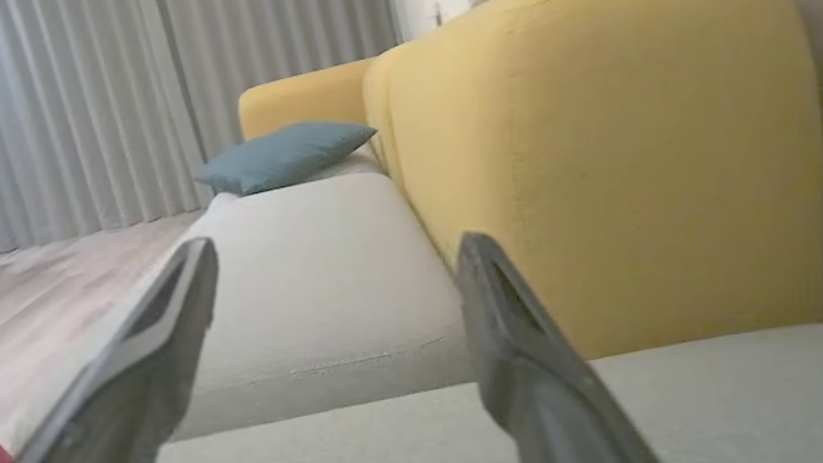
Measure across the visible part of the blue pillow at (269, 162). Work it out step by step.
True size ≈ 52.4 cm
Edge pixels: (208, 185), (368, 127)
Size in the image = √((368 - 208)² + (185 - 127)²) = 170 px
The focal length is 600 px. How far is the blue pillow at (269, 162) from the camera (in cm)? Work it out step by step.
Distance = focal length · true size / size in the image = 600 · 52.4 / 170 = 184.9 cm
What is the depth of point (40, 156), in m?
3.830
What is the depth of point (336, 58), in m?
3.704
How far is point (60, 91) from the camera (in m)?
3.752
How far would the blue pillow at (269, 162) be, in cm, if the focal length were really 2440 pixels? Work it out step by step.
Distance = focal length · true size / size in the image = 2440 · 52.4 / 170 = 752.1 cm
